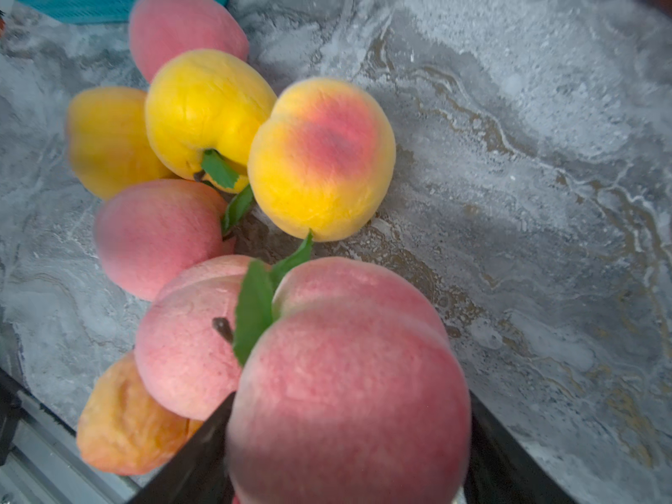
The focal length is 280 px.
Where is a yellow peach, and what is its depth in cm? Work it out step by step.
Position in the image: (320, 165)
Endpoints: (263, 124), (384, 196)
Apparent span = sqrt((384 - 263)^2 + (196 - 124)^2) = 141 px
Physical span ≈ 6.5 cm
Depth = focal length * physical span / apparent span = 280 * 6.5 / 141 = 12.9 cm
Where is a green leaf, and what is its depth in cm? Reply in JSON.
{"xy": [239, 205], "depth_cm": 18.5}
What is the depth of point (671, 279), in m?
0.131
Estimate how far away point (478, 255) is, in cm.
16.0
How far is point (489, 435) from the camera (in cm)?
7.4
